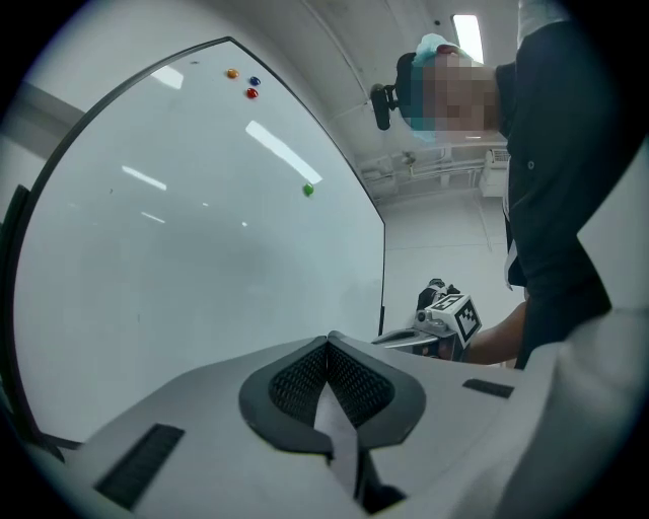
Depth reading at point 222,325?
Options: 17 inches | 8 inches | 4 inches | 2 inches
8 inches
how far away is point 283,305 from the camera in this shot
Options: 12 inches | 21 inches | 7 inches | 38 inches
12 inches
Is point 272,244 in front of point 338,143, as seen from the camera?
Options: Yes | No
Yes
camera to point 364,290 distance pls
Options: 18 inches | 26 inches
26 inches
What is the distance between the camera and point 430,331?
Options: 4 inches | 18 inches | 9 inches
9 inches
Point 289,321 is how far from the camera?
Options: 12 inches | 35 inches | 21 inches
12 inches
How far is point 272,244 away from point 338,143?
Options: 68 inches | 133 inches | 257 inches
68 inches
